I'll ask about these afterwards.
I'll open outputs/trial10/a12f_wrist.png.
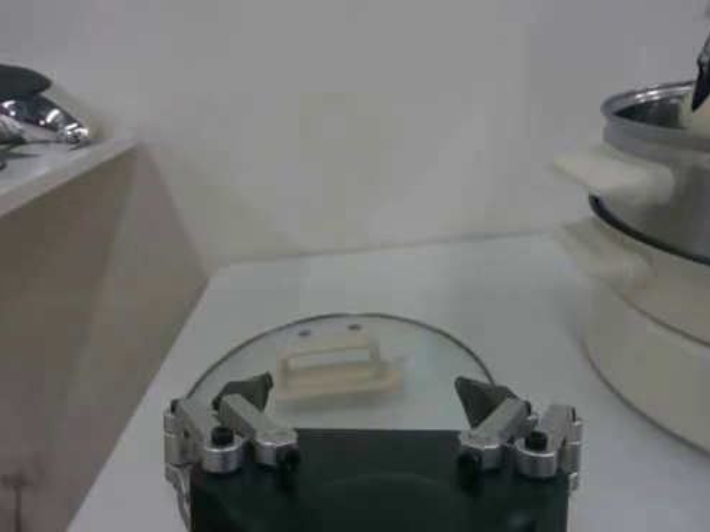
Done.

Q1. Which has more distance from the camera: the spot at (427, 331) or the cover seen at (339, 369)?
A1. The spot at (427, 331).

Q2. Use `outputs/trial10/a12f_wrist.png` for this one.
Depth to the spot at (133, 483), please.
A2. About 36.6 cm.

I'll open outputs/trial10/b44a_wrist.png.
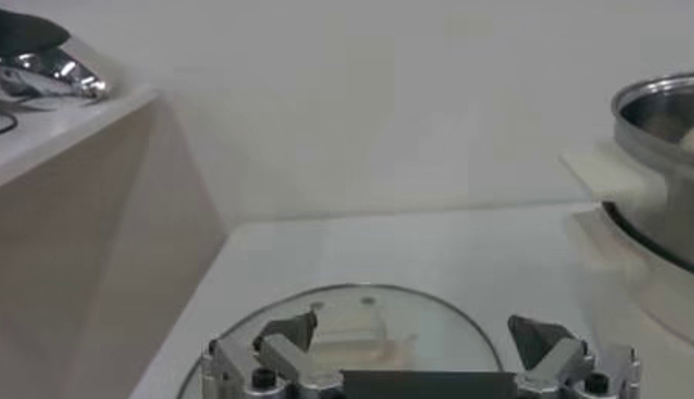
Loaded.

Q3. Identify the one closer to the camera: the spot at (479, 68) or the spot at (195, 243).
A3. The spot at (479, 68).

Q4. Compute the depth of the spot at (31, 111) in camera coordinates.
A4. About 59.2 cm.

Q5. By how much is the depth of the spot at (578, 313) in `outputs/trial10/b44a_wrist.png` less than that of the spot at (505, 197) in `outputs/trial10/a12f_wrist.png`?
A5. 19.7 cm.

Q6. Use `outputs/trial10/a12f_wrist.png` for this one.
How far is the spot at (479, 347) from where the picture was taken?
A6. About 47.1 cm.

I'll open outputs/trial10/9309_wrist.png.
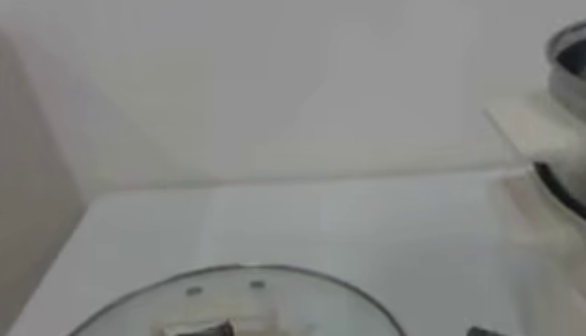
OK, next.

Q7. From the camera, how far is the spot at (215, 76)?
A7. About 69.1 cm.

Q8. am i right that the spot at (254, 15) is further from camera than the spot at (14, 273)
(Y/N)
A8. N.

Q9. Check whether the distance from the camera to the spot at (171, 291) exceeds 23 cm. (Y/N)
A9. Y.

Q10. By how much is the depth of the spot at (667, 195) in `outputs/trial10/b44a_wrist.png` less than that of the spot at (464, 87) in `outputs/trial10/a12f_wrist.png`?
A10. 32.5 cm.

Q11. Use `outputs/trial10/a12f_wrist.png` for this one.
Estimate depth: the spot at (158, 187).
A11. About 67.1 cm.

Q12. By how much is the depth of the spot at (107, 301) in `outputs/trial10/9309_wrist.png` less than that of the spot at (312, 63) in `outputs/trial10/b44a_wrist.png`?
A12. 10.6 cm.

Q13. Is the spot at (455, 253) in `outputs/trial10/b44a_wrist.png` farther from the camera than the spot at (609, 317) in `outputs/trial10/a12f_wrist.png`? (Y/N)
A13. Y.

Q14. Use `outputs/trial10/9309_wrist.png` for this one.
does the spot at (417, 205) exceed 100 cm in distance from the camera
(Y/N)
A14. N.

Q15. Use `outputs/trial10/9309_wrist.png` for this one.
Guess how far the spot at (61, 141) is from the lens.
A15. About 73.1 cm.

